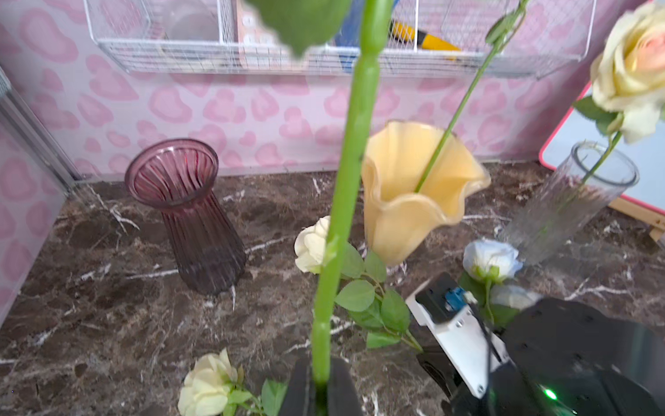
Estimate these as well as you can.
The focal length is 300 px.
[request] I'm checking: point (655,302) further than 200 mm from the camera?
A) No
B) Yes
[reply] B) Yes
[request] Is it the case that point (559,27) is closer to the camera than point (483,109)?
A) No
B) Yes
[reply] B) Yes
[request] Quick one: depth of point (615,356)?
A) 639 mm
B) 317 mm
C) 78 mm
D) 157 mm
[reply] D) 157 mm
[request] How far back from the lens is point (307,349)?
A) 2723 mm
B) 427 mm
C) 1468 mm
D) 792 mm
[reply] B) 427 mm
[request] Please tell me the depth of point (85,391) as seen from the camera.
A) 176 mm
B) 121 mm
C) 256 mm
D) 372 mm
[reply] D) 372 mm
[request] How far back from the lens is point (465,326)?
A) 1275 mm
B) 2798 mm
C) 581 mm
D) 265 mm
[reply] D) 265 mm
